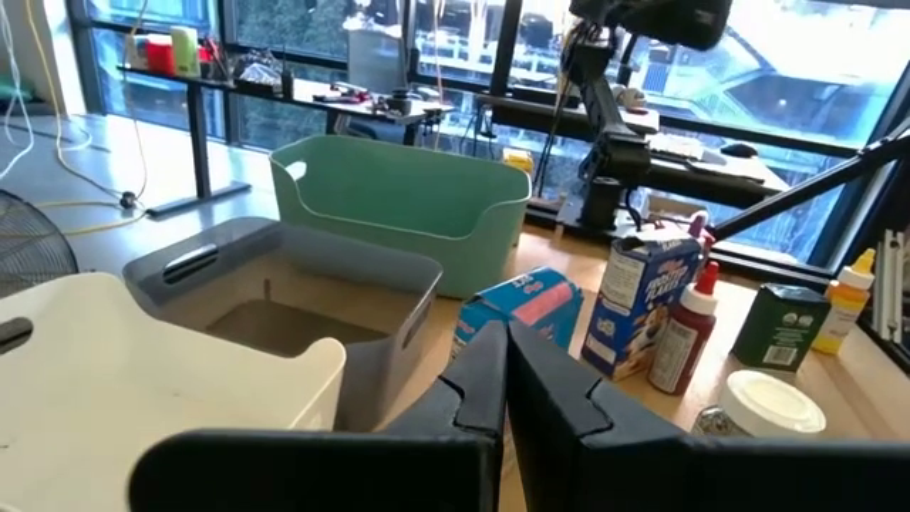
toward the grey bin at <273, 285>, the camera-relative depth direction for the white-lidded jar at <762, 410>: farther
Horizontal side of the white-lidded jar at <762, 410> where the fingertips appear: left
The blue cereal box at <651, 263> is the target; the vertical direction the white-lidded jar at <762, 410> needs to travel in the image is up.
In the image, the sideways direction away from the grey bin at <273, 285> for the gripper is right.
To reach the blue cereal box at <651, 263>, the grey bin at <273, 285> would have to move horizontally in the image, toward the right.
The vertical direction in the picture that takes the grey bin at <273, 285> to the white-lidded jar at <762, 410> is down.
